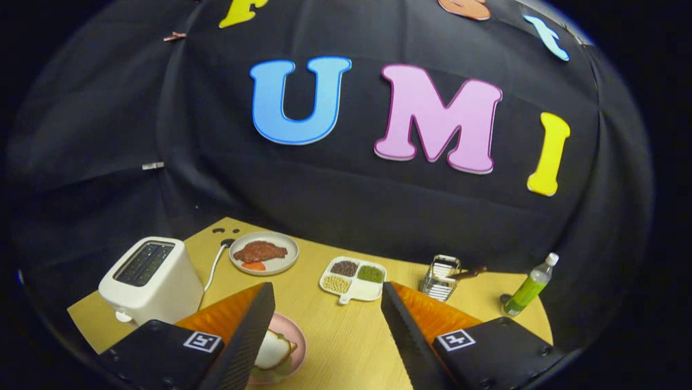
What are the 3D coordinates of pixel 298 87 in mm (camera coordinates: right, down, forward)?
(-135, -368, 590)

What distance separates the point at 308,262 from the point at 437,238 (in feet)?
1.290

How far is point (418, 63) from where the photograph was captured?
0.497m

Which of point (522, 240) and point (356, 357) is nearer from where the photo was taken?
point (356, 357)

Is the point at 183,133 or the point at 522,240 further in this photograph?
the point at 183,133

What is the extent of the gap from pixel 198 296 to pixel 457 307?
59.4cm

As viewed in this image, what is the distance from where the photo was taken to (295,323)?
372 mm

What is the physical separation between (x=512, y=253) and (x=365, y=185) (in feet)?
1.920

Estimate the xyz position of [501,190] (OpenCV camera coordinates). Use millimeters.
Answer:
(462, -18, 552)

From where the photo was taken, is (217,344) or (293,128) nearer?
(217,344)

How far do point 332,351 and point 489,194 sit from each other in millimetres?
604

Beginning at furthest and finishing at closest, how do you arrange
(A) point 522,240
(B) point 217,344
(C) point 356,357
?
(A) point 522,240 > (C) point 356,357 > (B) point 217,344

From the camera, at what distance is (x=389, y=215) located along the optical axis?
25.72 inches

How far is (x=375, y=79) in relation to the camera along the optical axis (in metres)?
0.539

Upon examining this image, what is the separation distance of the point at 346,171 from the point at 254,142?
33.5 centimetres

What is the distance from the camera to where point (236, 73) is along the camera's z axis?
61.2 centimetres

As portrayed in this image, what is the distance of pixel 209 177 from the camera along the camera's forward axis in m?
0.823

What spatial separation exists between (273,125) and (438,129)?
1.584 feet

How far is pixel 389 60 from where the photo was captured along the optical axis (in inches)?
20.10

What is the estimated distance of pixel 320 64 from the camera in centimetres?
54.7

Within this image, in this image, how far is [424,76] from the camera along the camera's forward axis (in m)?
0.505

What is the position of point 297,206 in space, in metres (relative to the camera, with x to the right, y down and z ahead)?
(-0.160, 0.043, 0.727)

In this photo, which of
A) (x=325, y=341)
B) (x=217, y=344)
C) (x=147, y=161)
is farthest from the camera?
(x=147, y=161)
